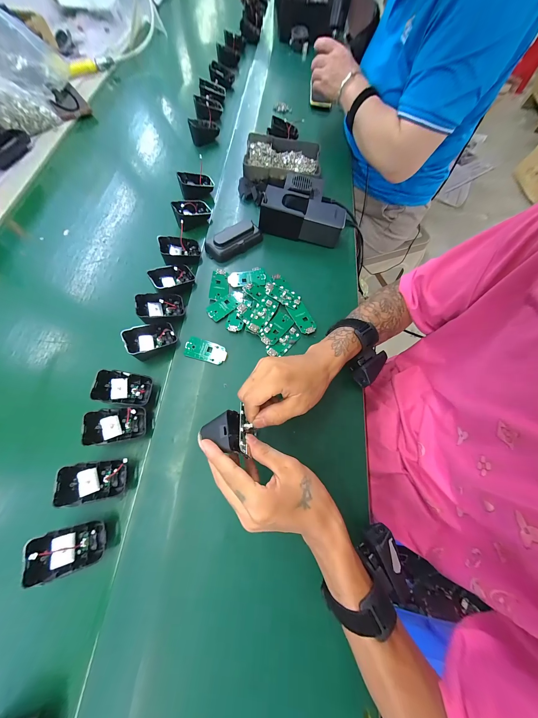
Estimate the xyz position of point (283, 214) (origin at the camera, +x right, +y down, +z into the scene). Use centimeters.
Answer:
(2.7, -26.0, 41.9)

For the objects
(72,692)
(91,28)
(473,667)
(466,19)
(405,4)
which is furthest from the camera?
(91,28)

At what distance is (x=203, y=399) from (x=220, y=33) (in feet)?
3.757

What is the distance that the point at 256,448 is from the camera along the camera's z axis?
0.251m

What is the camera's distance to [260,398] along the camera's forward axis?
0.249 metres

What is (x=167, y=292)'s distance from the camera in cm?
37.9

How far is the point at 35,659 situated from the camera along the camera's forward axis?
0.814 ft

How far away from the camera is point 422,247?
0.829m

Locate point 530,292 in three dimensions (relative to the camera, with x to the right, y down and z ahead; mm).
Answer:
(241, -61, 214)

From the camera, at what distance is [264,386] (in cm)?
24.8

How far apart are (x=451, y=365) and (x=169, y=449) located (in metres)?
0.400

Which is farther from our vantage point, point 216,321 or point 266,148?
point 266,148

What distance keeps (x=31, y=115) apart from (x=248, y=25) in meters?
0.834

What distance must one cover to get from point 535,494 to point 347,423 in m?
0.192

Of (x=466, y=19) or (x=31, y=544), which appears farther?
(x=466, y=19)

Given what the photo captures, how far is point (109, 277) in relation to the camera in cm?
41.8

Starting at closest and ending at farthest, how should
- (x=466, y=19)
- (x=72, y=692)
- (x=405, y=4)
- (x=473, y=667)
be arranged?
(x=473, y=667), (x=72, y=692), (x=466, y=19), (x=405, y=4)

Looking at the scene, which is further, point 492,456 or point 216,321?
point 216,321

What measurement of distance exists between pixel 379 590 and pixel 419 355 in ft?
1.077

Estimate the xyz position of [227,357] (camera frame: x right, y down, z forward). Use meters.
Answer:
(-0.065, -0.003, 0.360)

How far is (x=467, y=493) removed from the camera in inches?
10.43

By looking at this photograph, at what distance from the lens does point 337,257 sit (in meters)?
0.459

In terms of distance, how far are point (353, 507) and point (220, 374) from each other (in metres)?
0.250
